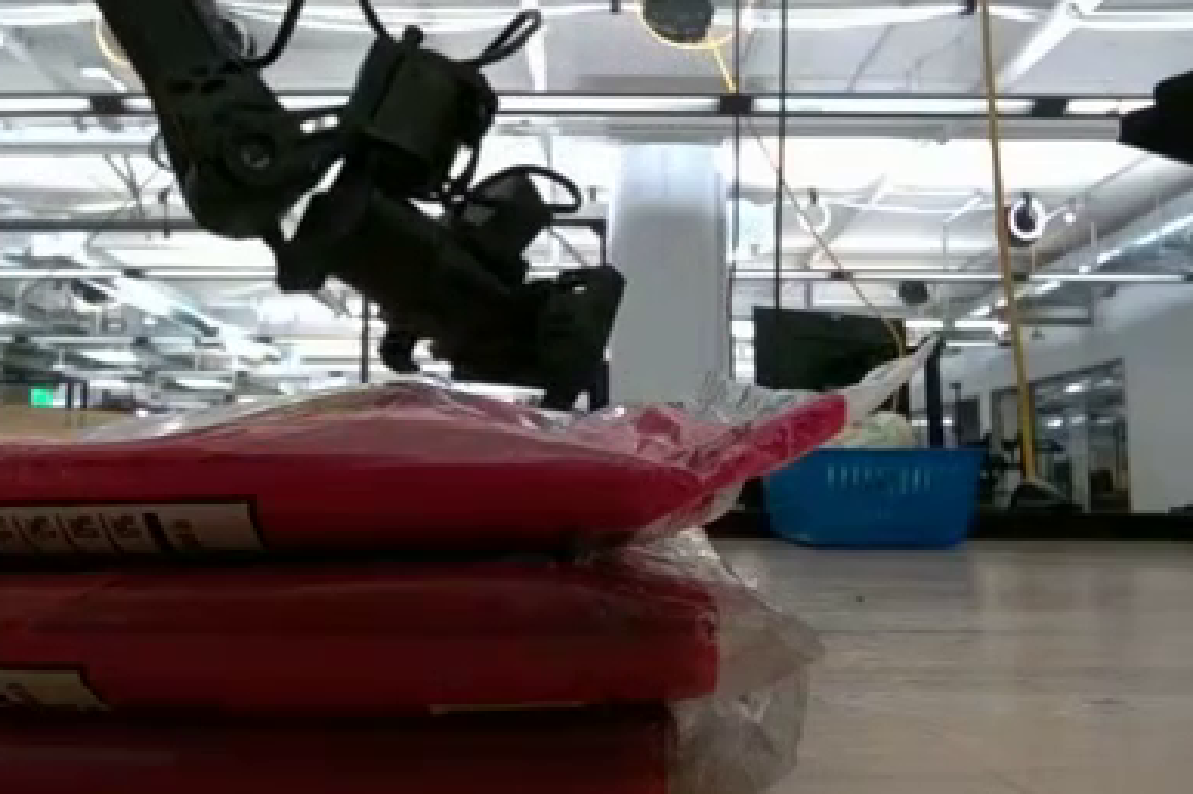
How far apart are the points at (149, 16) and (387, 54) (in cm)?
11.9
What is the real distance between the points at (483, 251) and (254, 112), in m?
0.145
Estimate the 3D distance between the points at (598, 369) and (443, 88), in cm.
17.0
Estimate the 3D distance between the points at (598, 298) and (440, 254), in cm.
8.8
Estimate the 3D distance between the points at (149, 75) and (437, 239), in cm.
16.0
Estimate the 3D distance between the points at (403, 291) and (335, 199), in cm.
6.0
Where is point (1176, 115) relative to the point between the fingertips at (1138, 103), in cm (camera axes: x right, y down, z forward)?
2.4, 0.1, 1.6
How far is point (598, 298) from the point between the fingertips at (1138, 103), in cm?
25.7
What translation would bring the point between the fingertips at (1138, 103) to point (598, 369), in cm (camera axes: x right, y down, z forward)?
-20.9, 10.2, 13.9
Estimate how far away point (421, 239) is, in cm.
53.1
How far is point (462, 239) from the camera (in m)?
0.555
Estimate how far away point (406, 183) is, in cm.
54.9
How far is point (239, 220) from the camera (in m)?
0.500
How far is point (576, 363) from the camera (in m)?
0.528
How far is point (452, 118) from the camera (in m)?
0.539
